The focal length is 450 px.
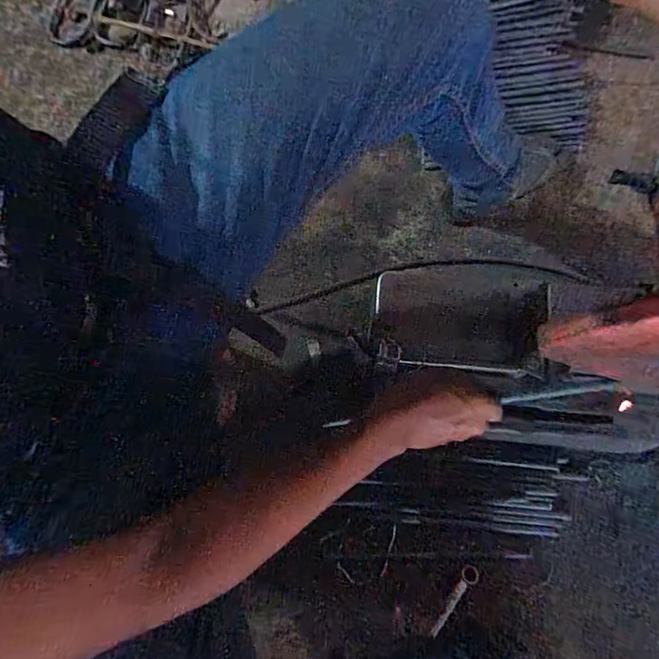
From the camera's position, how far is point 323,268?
2.669 ft

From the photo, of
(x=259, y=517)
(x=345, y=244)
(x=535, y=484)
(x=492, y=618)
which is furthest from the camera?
(x=345, y=244)

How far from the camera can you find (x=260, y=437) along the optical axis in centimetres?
41.3

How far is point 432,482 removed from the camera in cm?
68.8

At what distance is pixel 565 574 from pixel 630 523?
0.431ft

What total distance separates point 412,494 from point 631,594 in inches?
13.93

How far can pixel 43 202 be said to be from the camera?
37.4cm

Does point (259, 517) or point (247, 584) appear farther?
point (247, 584)

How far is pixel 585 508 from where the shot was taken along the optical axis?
67.3 cm

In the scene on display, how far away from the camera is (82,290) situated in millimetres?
393

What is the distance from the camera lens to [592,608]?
2.104ft

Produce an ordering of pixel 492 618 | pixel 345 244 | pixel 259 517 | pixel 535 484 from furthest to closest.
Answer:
pixel 345 244, pixel 535 484, pixel 492 618, pixel 259 517

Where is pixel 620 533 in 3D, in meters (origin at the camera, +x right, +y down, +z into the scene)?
(0.449, 0.316, 0.668)

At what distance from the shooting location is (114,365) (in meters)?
0.395

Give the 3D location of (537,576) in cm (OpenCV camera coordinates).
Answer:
(31.1, 37.0, 64.6)

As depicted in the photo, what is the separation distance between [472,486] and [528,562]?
13.4cm

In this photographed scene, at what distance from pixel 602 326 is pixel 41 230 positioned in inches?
17.48

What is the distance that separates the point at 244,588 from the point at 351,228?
0.620 metres

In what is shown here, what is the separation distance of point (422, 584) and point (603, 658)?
0.931ft

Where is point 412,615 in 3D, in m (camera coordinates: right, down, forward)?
(0.112, 0.390, 0.587)

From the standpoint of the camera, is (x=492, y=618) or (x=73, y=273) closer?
(x=73, y=273)

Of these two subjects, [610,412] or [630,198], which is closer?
[610,412]

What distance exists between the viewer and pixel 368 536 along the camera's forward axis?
2.170ft
